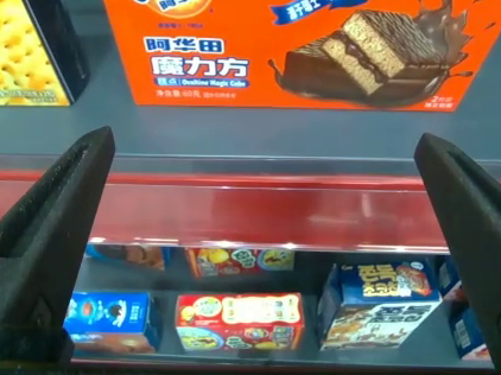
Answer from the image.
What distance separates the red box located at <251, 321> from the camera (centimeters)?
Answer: 45.1
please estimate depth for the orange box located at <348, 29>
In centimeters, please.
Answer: 19.9
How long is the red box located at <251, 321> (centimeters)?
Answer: 14.7
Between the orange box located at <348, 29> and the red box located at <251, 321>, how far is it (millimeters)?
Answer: 357
